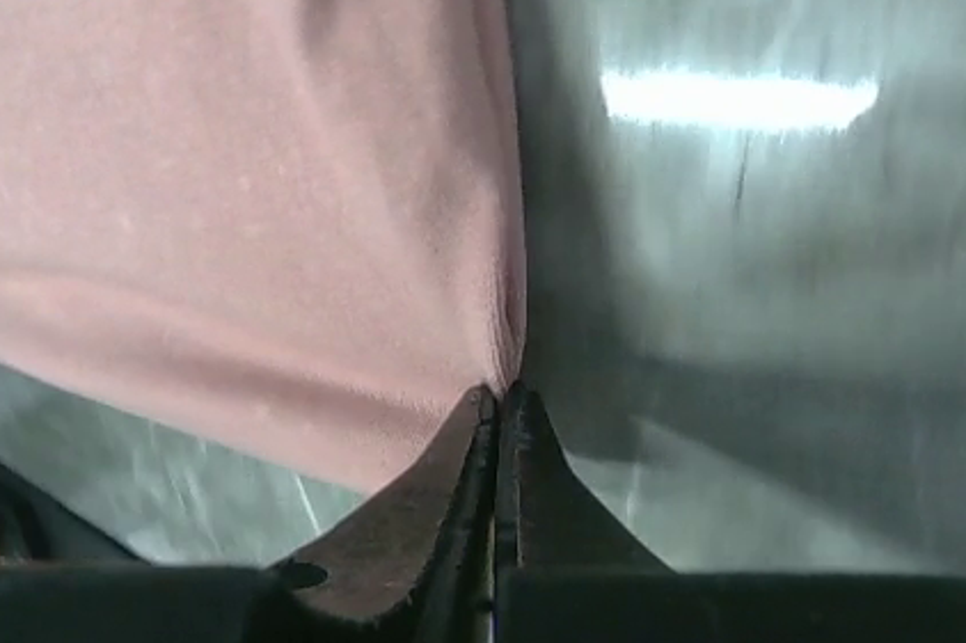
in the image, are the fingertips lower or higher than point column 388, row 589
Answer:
higher
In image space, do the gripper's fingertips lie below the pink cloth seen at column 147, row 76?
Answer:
yes
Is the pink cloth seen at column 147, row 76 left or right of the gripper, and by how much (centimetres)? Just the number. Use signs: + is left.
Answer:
+7.4
